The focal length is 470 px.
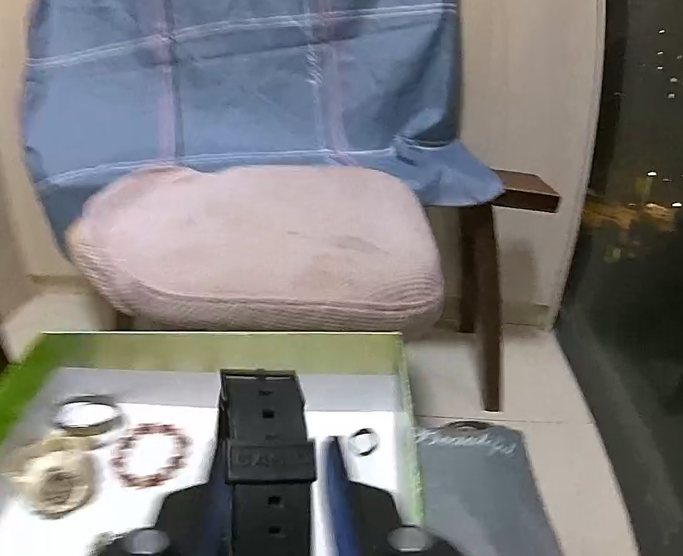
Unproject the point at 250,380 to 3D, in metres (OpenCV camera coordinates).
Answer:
(-0.025, 0.028, 0.126)

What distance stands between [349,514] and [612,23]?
1.157m

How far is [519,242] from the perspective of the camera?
43.27 inches

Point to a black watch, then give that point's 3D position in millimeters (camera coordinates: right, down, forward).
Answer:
(265, 493), at (-16, 48, 96)

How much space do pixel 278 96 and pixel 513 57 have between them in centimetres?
51.6

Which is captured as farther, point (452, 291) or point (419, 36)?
point (452, 291)

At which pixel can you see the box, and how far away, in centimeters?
(167, 342), 31.2 centimeters

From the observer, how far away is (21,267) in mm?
1197

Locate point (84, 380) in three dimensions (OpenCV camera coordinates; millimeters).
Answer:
(-205, 79, 326)

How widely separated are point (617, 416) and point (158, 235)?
930 mm

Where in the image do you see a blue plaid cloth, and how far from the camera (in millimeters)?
[242, 33], 855 millimeters

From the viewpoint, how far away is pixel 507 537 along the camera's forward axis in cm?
24.0

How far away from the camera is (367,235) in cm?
45.5

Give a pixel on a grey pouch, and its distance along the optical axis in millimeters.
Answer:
(477,487), 274 millimeters

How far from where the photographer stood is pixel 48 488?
22.8 cm

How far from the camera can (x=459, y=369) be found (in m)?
1.061

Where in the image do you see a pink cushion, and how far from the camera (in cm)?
(256,252), 41.2 cm

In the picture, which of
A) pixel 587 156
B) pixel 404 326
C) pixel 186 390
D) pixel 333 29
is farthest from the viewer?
pixel 587 156

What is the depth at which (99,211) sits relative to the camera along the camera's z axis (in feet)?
1.548

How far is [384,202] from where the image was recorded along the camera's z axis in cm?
54.8

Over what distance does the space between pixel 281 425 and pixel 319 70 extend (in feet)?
3.007

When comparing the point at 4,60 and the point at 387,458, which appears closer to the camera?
the point at 387,458
